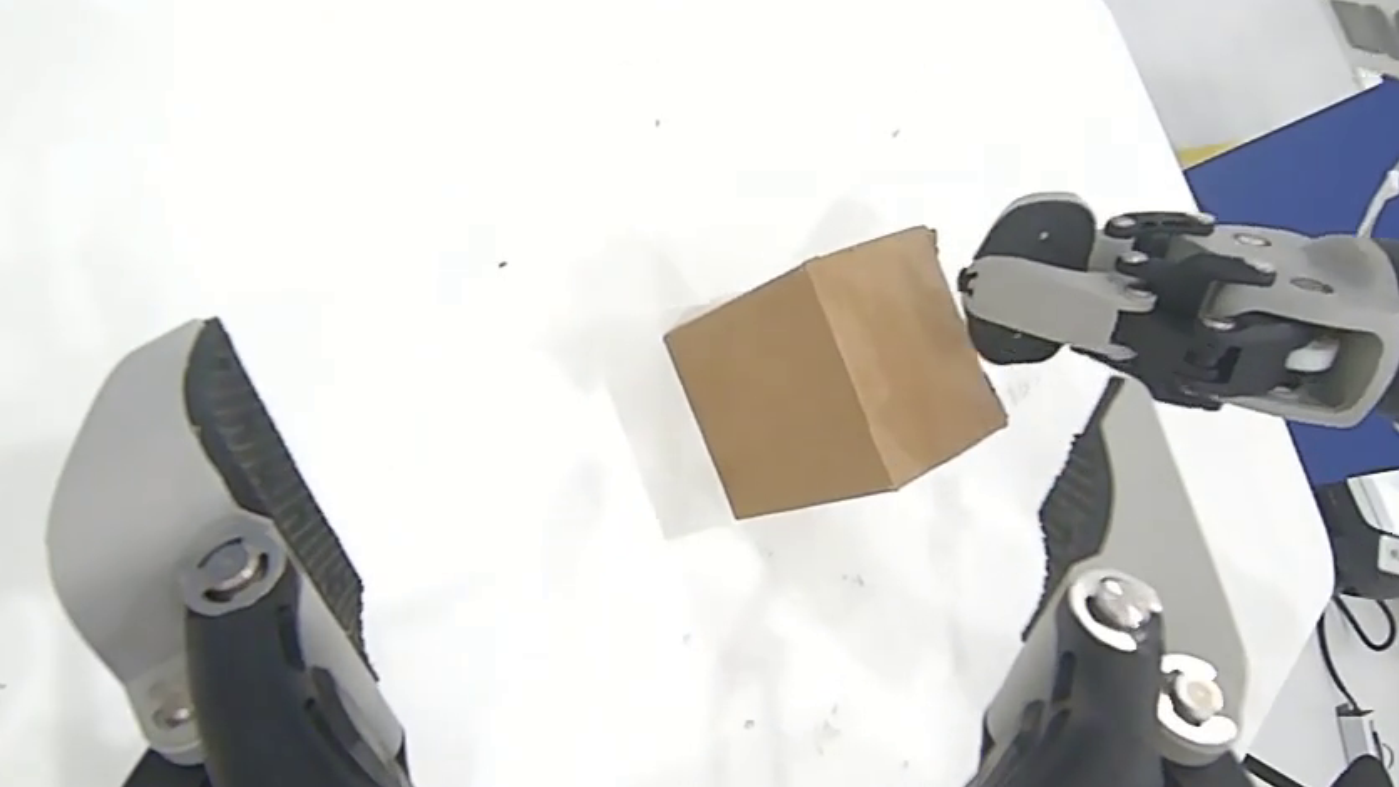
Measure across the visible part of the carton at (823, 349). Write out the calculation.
Real span ≈ 7.9 cm
Edge pixels: (792, 270), (880, 492)
Span in pixels = √((880 − 792)² + (492 − 270)²) = 239 px
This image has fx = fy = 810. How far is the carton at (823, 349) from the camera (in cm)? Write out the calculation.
Distance from the camera = focal length × real span ÷ span in pixels = 810 × 7.9 ÷ 239 = 26.8 cm
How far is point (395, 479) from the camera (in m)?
0.246
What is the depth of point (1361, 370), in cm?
22.0
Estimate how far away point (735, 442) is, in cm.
30.9
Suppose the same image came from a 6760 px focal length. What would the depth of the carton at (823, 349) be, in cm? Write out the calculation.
Distance from the camera = focal length × real span ÷ span in pixels = 6760 × 7.9 ÷ 239 = 223.4 cm
